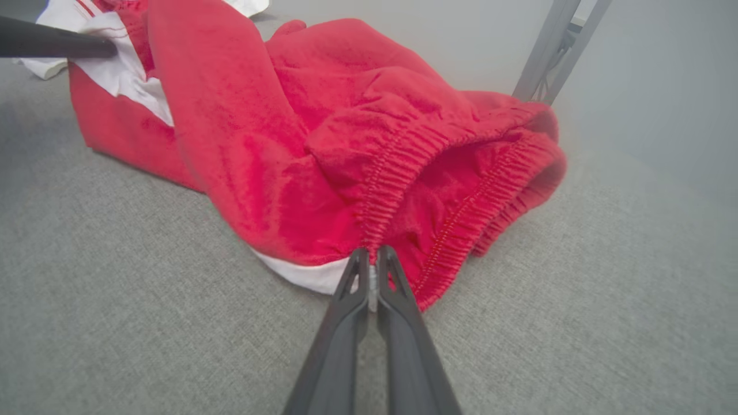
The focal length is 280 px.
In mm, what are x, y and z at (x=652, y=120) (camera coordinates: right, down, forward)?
(444, -171, 420)

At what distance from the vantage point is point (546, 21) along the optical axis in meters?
0.425

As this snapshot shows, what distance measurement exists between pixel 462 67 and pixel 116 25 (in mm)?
575

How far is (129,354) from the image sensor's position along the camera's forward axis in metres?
0.113

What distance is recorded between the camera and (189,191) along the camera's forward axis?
0.567ft

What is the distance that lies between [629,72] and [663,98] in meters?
0.061

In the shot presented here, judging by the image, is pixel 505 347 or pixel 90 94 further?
pixel 90 94

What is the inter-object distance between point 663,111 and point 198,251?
2.054 feet

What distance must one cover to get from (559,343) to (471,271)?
4.7cm

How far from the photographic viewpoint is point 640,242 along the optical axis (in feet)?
0.550

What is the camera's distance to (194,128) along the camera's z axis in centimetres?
13.0

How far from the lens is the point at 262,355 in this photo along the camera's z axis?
11.2cm

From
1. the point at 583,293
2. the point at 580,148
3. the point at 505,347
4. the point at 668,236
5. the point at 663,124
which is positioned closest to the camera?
the point at 505,347

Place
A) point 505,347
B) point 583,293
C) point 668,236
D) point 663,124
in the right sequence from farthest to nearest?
1. point 663,124
2. point 668,236
3. point 583,293
4. point 505,347

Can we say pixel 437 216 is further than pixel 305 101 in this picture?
No

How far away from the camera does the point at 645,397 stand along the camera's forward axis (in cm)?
10.7

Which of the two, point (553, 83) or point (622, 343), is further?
point (553, 83)

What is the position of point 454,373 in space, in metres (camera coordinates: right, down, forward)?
(0.034, 0.057, 0.110)

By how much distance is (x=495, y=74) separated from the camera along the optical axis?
0.530m

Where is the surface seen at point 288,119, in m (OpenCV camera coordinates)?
(-0.040, -0.054, 0.139)

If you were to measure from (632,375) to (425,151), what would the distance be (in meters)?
0.128

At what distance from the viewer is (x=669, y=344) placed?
0.123 meters

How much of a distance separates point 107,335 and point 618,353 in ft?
0.730
